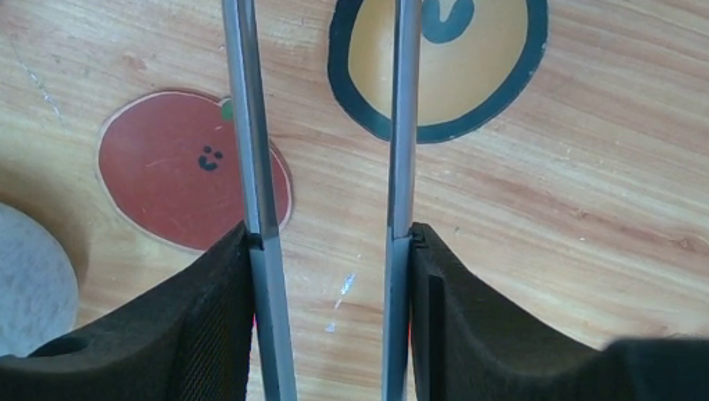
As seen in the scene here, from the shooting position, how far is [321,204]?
27.5 centimetres

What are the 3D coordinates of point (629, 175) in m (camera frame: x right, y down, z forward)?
(0.122, -0.011, 0.263)

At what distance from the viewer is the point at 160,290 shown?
0.100 m

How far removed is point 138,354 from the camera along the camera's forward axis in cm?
6.9

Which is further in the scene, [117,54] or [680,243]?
[680,243]

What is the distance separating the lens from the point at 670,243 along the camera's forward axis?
28.5cm

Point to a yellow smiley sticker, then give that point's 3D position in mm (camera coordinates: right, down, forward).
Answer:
(443, 29), at (34, -66, 226)

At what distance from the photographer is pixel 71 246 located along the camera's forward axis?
0.954 ft

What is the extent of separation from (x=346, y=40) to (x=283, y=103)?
3.8 cm

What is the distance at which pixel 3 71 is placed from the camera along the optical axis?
0.239 m

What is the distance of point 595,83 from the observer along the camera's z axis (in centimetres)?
23.8

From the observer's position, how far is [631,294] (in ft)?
0.998

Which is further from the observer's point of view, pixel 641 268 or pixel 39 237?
pixel 641 268

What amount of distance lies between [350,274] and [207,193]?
80mm

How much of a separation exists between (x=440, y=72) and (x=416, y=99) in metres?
0.014

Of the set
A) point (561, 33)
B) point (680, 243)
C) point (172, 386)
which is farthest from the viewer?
point (680, 243)

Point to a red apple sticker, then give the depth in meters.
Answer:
(182, 163), 0.262 meters

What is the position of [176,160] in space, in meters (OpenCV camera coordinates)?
(-0.078, -0.018, 0.262)
